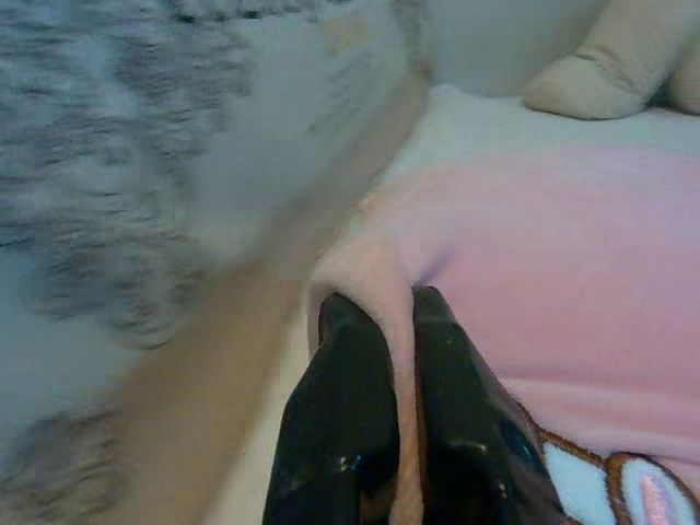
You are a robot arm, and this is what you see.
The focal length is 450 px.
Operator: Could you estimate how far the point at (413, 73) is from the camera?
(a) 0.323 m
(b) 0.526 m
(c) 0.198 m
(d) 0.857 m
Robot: (d)
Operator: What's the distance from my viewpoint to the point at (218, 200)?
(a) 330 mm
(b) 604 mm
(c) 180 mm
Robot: (a)
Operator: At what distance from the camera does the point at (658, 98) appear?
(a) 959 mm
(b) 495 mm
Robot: (a)
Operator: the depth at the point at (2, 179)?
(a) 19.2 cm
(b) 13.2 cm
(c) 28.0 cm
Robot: (a)
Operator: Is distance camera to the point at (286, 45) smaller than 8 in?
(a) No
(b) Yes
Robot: (a)
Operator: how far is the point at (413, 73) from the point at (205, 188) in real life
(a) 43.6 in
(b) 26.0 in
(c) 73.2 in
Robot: (b)
